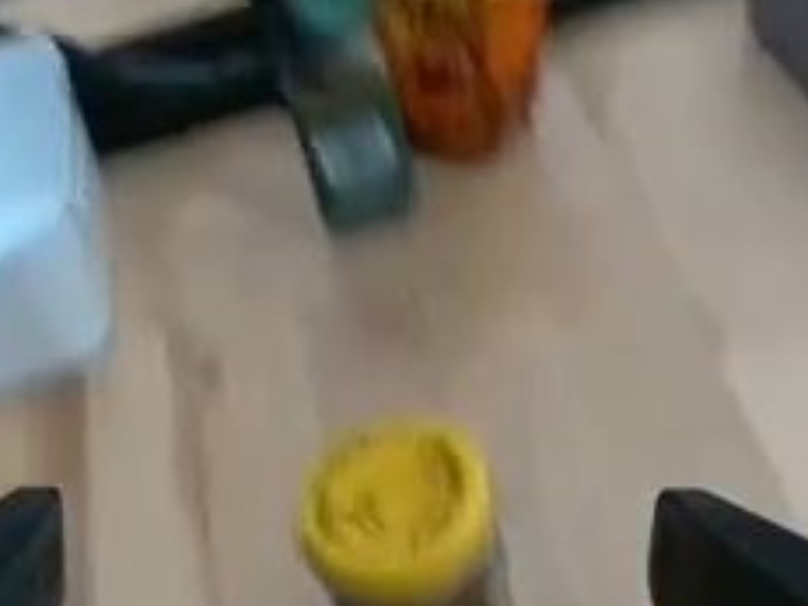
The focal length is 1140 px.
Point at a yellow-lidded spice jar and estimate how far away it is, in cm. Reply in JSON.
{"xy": [397, 506], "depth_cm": 27.3}
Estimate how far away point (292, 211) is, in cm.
50.7
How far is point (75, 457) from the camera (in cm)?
44.9
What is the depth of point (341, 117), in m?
0.44
